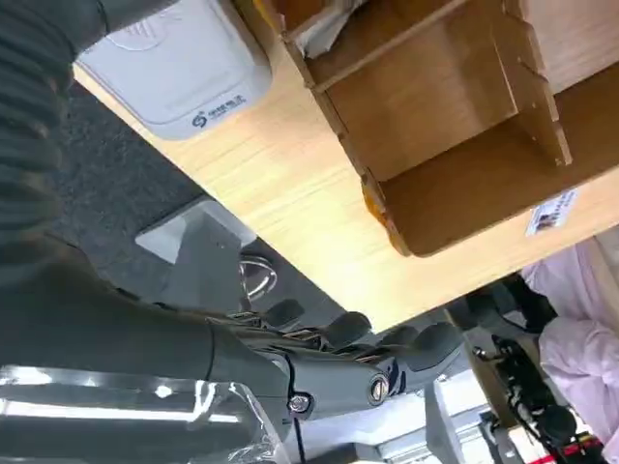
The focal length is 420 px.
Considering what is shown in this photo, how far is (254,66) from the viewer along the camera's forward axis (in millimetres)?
246

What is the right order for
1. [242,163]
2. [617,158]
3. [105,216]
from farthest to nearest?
[105,216]
[242,163]
[617,158]

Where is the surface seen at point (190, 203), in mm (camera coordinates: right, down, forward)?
(-379, -91, 1369)

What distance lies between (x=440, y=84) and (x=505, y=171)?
0.206 feet

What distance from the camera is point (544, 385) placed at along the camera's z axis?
166.4cm

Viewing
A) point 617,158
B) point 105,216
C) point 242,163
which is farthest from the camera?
point 105,216

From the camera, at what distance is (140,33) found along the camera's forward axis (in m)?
0.219

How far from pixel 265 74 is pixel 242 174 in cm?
10.6

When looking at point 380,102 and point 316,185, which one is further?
point 316,185

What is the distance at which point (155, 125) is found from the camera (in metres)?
0.262

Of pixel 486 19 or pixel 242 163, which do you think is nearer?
pixel 486 19

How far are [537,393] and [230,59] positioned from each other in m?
1.866

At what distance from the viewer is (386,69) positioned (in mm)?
227

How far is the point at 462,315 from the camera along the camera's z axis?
103.27 inches

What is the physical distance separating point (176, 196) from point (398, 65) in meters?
1.210

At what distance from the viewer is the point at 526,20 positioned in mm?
177

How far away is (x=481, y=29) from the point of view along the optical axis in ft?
0.715

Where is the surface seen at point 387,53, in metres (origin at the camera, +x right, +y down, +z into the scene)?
(0.042, -0.096, 0.222)

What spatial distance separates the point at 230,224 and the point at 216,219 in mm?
57

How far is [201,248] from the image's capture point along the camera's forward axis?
4.321 ft

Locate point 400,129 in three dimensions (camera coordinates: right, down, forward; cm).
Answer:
(5.6, -6.2, 25.0)

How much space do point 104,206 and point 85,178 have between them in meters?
0.118

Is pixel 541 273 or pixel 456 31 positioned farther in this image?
pixel 541 273
